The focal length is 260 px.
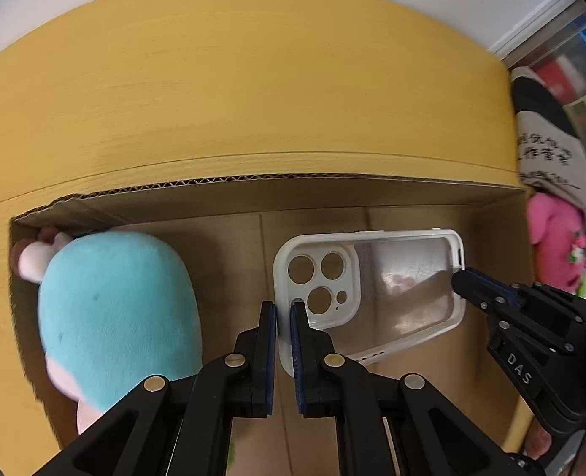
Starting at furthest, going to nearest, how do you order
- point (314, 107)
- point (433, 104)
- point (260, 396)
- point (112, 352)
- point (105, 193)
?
1. point (433, 104)
2. point (314, 107)
3. point (105, 193)
4. point (112, 352)
5. point (260, 396)

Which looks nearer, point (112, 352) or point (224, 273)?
point (112, 352)

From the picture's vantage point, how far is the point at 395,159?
0.843 ft

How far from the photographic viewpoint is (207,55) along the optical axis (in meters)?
0.23

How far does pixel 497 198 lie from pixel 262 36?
1.102 feet

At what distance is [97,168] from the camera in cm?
18.6

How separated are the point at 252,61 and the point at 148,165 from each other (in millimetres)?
160

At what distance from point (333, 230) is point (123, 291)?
168mm

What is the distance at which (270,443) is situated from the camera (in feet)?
0.59

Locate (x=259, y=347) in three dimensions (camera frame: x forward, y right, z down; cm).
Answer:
(8.4, -1.1, 3.8)

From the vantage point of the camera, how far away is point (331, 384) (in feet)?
0.23

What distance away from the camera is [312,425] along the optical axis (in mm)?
192

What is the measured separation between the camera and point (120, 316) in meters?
0.10

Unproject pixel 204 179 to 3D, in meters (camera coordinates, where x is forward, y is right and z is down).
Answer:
(0.126, -0.045, -0.030)

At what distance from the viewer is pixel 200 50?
0.23m

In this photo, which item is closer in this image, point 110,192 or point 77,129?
point 110,192

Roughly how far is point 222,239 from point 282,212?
0.05 m

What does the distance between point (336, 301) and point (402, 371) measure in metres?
0.14

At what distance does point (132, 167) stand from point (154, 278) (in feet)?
0.46

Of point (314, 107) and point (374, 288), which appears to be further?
point (314, 107)

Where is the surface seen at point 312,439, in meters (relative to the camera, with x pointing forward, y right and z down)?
(0.190, 0.021, 0.189)

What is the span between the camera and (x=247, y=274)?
0.20 m

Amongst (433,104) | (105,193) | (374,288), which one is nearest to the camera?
(105,193)
